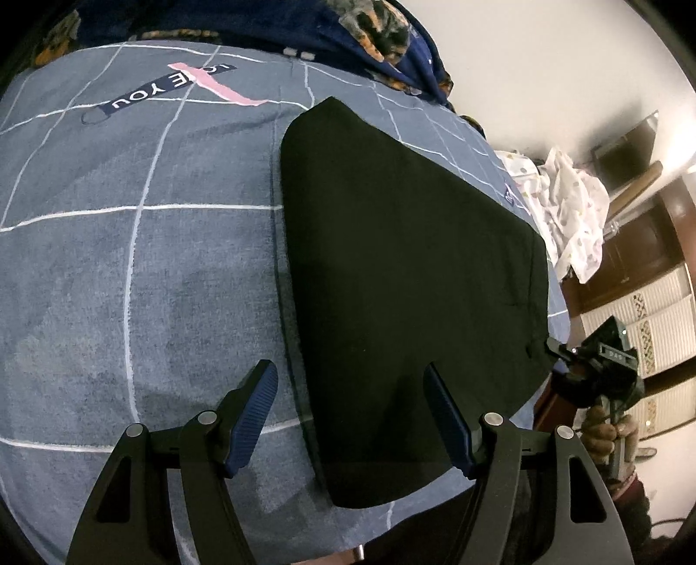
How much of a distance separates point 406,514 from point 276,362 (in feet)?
0.442

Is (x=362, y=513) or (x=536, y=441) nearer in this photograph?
(x=536, y=441)

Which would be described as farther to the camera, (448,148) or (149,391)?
(448,148)

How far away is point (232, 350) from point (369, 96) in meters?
0.360

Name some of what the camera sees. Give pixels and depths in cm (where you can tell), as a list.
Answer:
- dark blue patterned blanket (383, 39)
- white dotted cloth (570, 204): 73.2 cm

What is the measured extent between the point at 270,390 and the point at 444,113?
63.0cm

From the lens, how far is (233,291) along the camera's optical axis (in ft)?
0.422

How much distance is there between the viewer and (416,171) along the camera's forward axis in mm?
186

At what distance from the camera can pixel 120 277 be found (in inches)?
3.80

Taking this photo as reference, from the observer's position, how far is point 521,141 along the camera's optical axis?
0.775 m

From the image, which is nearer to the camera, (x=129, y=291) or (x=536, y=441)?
(x=536, y=441)

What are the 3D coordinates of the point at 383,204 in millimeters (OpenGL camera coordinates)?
(22, 57, -162)

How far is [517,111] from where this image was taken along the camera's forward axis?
621 mm

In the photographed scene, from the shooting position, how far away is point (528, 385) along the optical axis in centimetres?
19.7

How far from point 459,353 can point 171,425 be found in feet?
0.554

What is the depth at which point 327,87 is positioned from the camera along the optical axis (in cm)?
25.4

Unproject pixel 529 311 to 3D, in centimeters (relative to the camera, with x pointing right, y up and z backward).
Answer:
(18.8, -1.8, -23.2)

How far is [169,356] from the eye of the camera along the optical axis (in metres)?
0.101
